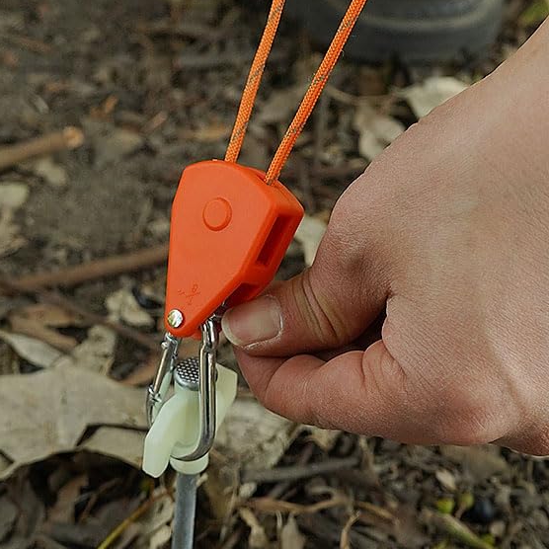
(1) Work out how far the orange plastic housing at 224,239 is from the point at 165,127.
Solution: about 33.7 centimeters
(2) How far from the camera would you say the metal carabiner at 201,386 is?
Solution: about 42.9 centimeters
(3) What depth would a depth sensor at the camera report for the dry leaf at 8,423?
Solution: about 56.8 centimeters
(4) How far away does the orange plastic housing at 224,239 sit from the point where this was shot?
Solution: about 41.5 centimeters
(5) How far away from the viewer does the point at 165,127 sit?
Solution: about 74.2 centimeters
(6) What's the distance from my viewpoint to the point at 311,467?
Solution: about 56.5 centimeters
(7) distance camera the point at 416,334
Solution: about 40.6 centimeters
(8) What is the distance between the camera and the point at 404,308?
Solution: about 40.9 centimeters
